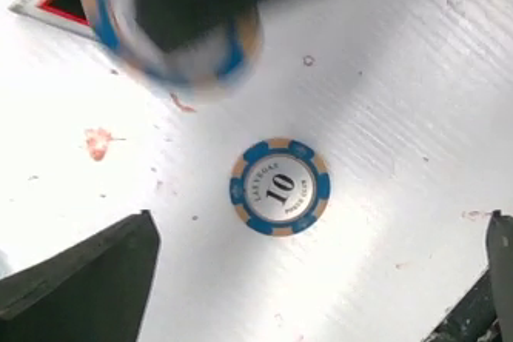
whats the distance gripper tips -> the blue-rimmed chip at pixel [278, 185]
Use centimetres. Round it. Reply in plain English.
9cm from the fingertips.

